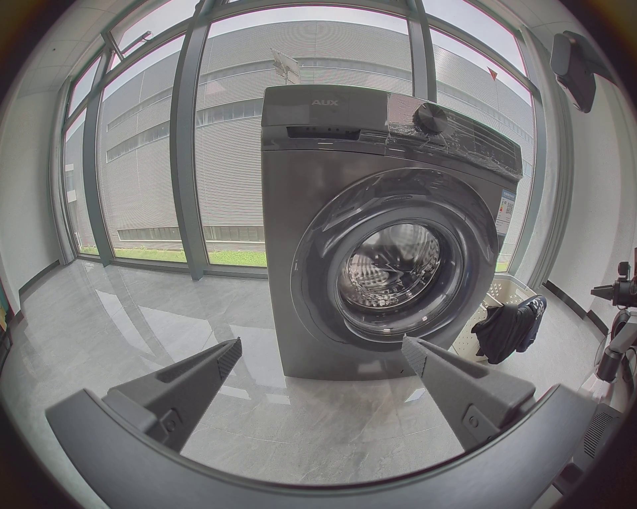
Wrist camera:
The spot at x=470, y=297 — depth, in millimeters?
It's about 329 mm away.
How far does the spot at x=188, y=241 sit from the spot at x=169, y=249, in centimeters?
I'd say 43.2 cm.
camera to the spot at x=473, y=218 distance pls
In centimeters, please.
25.6 cm or so.
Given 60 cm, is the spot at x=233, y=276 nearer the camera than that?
no
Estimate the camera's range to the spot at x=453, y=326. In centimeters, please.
I'd say 36.1 cm.
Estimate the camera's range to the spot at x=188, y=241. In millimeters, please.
It's 1000 mm away.
